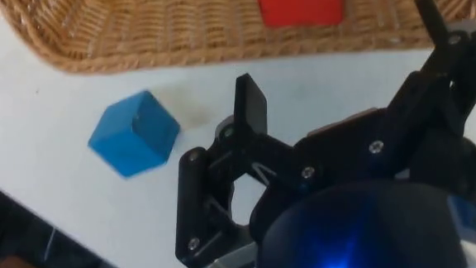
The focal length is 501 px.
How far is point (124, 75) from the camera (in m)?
0.43
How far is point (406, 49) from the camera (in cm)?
30.3
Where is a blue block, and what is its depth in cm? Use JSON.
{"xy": [133, 134], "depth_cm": 40.3}
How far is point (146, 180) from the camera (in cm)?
52.2
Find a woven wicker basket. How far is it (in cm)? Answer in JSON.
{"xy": [207, 42], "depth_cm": 32.4}
